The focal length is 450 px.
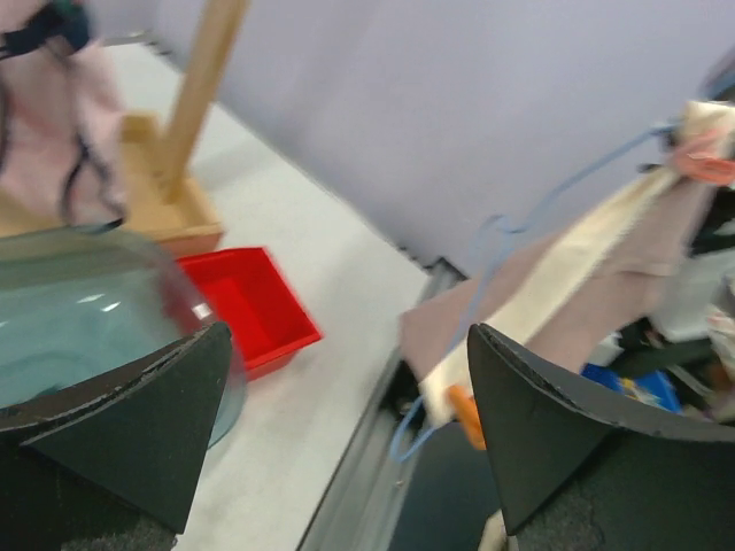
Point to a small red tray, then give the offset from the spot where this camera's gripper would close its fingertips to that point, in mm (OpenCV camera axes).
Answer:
[247, 301], offset (-150, 10, 445)

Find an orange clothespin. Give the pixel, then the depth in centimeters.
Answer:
[466,416], 32.7 centimeters

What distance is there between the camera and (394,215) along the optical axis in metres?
0.905

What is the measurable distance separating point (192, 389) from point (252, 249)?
0.457 meters

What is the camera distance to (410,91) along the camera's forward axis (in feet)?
2.533

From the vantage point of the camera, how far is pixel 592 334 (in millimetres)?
331

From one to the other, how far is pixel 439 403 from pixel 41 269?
0.407 m

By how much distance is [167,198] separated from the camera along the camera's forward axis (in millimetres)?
611

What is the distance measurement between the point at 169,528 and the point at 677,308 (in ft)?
2.043

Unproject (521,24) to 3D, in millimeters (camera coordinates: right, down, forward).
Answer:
(234, -382, 667)

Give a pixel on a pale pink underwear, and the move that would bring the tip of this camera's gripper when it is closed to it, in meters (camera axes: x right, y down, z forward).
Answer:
(597, 277), offset (0.168, -0.019, 0.164)

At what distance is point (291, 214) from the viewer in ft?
2.489

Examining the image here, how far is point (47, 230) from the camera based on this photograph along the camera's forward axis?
17.03 inches

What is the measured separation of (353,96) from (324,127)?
8.4 cm

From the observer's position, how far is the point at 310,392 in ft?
1.851

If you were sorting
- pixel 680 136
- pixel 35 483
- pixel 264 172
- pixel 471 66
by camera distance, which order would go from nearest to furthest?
pixel 35 483
pixel 680 136
pixel 471 66
pixel 264 172

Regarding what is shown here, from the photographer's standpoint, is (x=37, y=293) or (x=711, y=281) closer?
(x=37, y=293)

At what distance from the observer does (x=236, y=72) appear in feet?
2.856

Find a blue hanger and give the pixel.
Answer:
[508, 242]

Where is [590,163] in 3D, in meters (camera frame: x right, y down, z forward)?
(0.367, -0.190, 0.729)

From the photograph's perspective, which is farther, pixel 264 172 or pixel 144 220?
pixel 264 172
